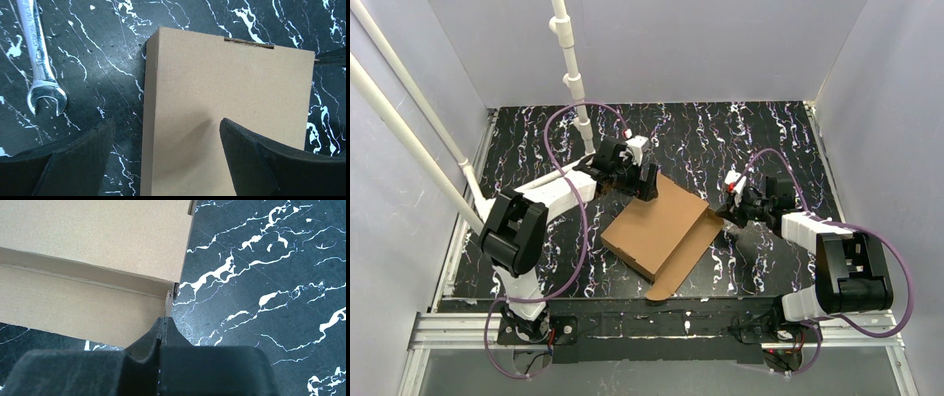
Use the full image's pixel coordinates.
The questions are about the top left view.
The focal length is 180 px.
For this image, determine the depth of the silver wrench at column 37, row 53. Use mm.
164 mm
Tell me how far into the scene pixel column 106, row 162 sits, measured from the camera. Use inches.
5.1 in
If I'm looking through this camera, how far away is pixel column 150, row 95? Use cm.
16.9 cm
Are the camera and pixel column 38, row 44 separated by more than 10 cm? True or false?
true
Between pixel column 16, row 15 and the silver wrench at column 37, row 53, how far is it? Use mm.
38 mm
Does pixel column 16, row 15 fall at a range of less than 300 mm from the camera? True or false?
true
